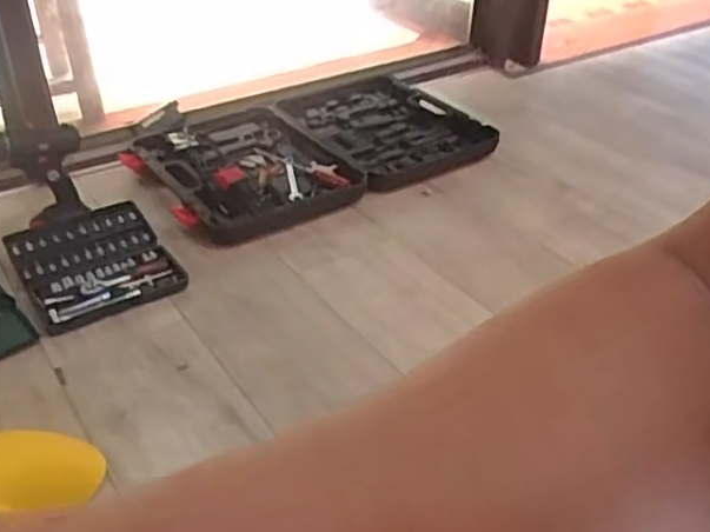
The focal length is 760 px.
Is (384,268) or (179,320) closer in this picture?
(179,320)

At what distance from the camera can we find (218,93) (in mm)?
1733

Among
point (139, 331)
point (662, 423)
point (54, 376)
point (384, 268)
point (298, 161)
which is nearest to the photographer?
point (662, 423)

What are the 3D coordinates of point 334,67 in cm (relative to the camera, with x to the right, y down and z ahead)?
(-5.1, -50.0, 192.2)

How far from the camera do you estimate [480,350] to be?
25.5cm

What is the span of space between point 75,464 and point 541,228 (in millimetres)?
888

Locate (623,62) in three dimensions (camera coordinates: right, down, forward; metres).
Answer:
(0.706, -0.534, 2.028)

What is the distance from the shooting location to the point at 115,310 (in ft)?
3.75

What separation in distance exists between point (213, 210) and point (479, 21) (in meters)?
1.14

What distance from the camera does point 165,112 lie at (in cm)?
150.0

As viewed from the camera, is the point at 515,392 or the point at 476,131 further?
the point at 476,131

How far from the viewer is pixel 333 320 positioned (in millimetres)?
1159

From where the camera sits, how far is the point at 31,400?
946 millimetres

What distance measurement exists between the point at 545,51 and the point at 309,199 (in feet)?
3.26

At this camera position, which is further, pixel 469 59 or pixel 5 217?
pixel 469 59

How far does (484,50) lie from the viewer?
211.2cm

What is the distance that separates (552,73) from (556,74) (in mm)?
16

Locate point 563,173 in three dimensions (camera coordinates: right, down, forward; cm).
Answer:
(41.8, -18.5, 154.3)

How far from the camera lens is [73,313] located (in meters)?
1.12

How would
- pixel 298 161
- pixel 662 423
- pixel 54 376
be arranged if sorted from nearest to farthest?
pixel 662 423 → pixel 54 376 → pixel 298 161

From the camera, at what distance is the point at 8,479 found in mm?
788

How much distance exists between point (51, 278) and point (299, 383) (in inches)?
16.89

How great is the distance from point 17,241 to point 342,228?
1.772 feet
